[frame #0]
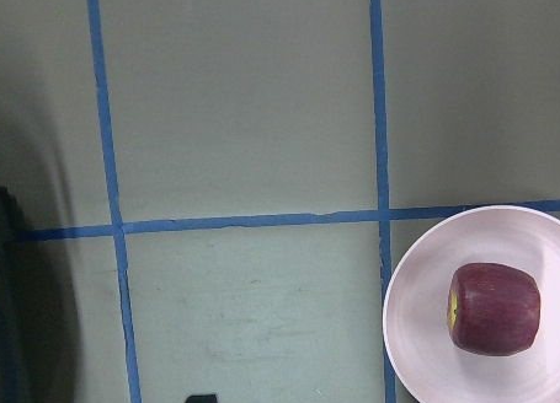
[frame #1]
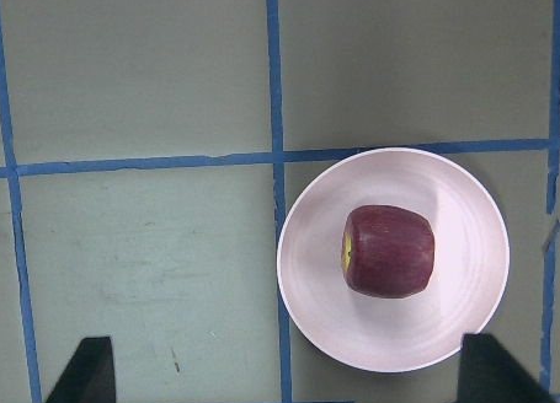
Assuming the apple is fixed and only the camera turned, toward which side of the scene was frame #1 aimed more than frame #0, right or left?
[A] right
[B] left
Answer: [A]
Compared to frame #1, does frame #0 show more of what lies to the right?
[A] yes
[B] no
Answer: [B]
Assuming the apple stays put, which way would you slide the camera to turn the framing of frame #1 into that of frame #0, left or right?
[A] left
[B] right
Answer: [A]
